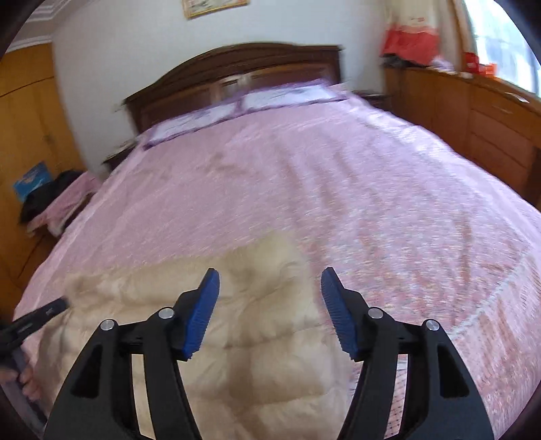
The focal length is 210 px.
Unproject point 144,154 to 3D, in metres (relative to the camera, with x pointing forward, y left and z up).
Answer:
(1.097, 0.781, 0.426)

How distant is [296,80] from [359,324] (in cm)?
186.8

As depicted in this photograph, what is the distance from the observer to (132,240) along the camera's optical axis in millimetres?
408

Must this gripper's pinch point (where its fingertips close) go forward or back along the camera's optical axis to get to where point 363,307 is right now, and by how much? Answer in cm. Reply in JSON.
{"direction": "back", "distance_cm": 5.2}

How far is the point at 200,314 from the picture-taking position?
0.262 ft

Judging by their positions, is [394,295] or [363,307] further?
[394,295]

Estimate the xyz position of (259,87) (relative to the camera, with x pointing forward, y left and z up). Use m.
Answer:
(1.480, 0.079, 1.123)

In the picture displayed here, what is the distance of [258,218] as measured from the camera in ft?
1.236

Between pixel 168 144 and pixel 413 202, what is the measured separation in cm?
124.3

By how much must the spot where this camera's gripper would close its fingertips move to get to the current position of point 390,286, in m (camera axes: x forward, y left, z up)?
(0.088, -0.147, -0.042)

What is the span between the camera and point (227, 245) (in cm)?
33.8

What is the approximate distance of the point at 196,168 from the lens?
2.117 ft

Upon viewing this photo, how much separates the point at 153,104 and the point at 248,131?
129.1 centimetres

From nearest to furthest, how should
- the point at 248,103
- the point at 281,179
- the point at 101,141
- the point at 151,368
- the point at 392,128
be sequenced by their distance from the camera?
the point at 151,368 < the point at 281,179 < the point at 392,128 < the point at 248,103 < the point at 101,141

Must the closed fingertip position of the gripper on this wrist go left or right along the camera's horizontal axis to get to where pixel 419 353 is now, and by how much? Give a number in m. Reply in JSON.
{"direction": "right", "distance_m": 0.055}

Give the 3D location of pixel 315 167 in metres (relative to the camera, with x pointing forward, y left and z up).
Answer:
(0.489, -0.114, 0.135)

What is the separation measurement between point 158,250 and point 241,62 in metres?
1.701

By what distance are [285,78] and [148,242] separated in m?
1.680

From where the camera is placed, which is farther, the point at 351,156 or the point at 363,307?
the point at 351,156

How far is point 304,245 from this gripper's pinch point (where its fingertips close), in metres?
0.182

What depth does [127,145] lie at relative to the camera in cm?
149.0

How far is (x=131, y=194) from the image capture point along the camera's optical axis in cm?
63.8

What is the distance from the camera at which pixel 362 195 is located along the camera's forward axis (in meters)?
0.368

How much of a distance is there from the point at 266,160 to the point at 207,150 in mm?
329

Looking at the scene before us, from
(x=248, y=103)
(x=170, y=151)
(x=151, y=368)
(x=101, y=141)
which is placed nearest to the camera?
(x=151, y=368)

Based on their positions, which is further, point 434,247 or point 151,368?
point 434,247

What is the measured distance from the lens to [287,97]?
4.169 ft
